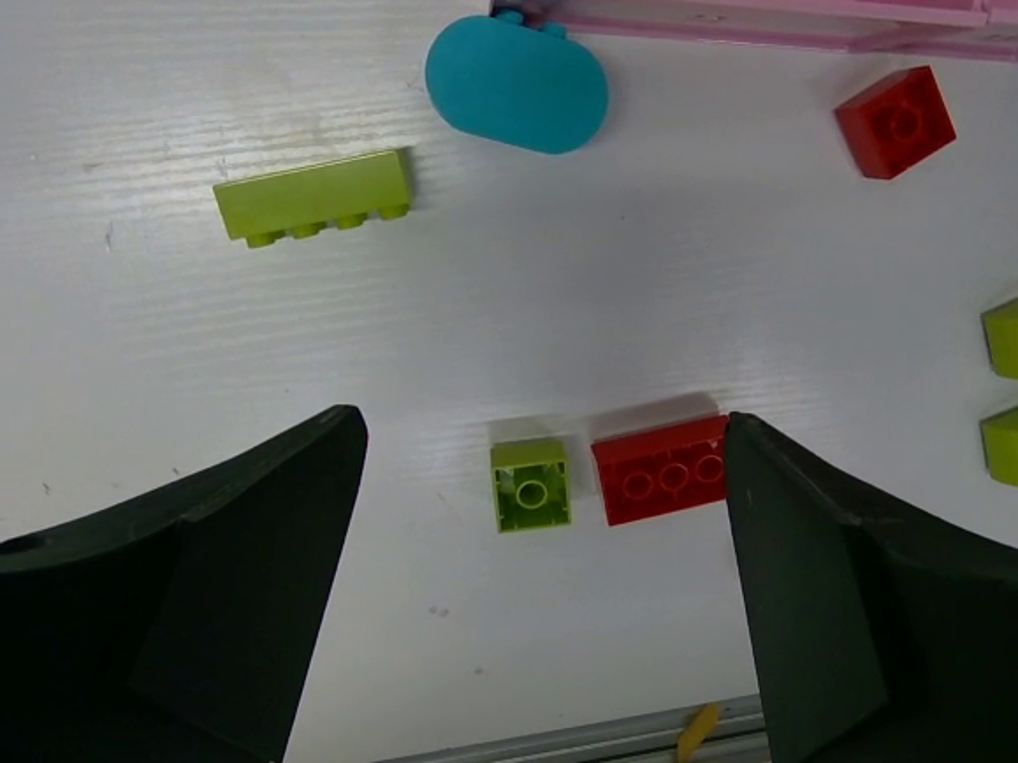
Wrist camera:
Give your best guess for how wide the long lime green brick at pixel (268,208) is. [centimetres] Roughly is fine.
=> 2 cm
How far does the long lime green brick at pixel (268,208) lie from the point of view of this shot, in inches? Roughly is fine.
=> 9 in
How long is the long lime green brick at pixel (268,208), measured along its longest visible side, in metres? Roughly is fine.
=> 0.06 m
